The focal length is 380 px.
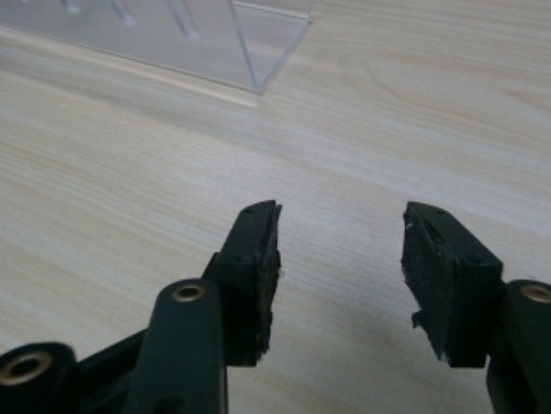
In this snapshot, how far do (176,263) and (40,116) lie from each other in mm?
127

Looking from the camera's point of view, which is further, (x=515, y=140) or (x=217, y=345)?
(x=515, y=140)

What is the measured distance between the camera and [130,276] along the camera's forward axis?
0.16 m

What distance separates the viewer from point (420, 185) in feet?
0.50

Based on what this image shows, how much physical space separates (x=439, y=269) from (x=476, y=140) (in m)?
0.11

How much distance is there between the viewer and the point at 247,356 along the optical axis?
3.03 inches

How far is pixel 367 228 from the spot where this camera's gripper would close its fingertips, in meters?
0.04

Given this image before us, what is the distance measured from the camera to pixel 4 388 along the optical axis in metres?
0.05

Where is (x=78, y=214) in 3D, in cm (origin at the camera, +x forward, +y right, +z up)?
(17.6, -8.8, -0.4)

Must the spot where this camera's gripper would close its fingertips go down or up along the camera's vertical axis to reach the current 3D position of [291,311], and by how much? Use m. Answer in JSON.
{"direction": "down", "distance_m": 0.032}

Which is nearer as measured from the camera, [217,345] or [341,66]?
[217,345]

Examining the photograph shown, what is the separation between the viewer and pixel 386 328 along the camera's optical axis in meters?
0.13

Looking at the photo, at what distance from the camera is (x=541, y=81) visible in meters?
0.17

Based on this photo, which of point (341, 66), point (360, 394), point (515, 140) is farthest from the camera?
point (341, 66)

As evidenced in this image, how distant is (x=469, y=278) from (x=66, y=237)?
0.539 feet

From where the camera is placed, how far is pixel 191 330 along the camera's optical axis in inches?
2.40

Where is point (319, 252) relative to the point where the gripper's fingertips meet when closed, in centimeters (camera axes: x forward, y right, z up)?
(3.5, -0.2, -1.1)

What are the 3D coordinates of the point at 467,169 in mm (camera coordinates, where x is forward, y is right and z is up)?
(151, 81, 16)

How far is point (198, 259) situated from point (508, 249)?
0.12 m

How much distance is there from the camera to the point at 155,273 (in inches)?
6.09

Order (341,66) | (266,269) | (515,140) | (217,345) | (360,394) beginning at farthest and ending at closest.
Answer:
(341,66) → (515,140) → (360,394) → (266,269) → (217,345)

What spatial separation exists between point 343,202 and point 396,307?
4.7 cm

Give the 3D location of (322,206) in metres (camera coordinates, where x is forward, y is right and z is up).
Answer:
(0.156, 0.020, 0.000)

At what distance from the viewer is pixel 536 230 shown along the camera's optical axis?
13.3 cm

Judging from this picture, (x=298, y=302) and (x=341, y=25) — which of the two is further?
(x=341, y=25)

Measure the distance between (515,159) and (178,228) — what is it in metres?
0.15

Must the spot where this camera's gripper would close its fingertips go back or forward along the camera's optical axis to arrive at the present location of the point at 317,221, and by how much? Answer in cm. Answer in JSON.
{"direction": "forward", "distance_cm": 4.1}
